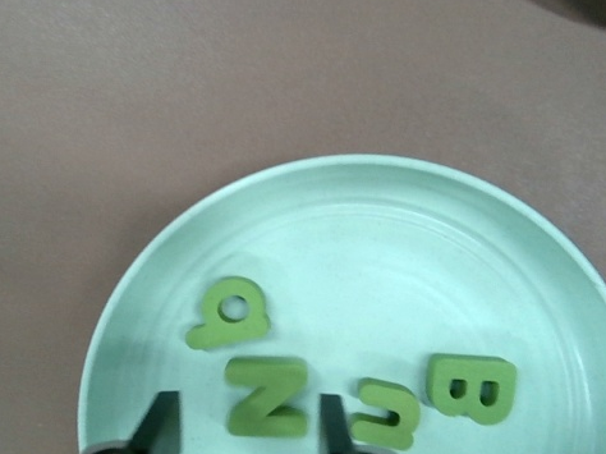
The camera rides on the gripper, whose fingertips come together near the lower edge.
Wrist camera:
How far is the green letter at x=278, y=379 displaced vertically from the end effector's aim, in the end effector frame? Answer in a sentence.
Measured in the wrist cam image, the green letter at x=278, y=379's vertical distance from the end effector's aim line is 0.4in up.
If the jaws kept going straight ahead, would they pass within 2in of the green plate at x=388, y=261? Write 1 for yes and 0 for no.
0
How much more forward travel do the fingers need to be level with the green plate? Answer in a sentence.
Counting only the direction the gripper points, the green plate is ahead of the jaw tips by 1.0in.
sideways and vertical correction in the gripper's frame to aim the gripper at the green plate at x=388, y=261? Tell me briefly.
Move the gripper 2.0in right and 2.2in up.
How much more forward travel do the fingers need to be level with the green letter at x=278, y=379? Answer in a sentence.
For the fingertips to be even with the green letter at x=278, y=379, the arm must advance 1.0in.
